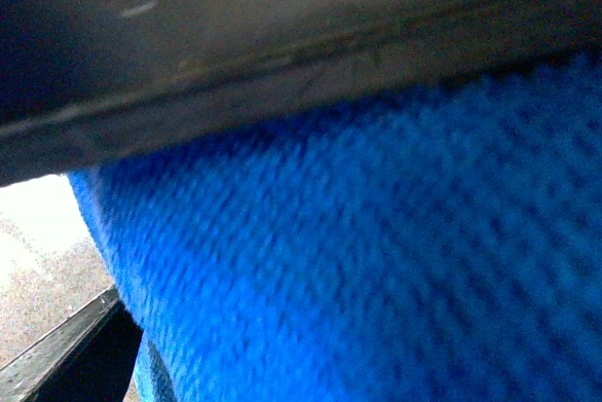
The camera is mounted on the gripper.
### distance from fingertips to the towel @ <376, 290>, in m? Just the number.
0.049

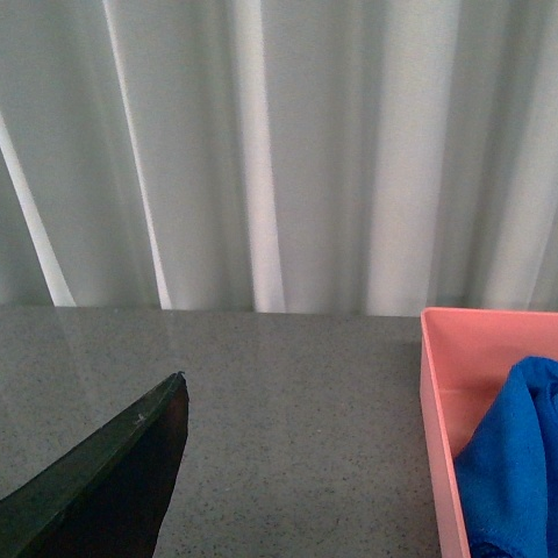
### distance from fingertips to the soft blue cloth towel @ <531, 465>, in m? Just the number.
0.285

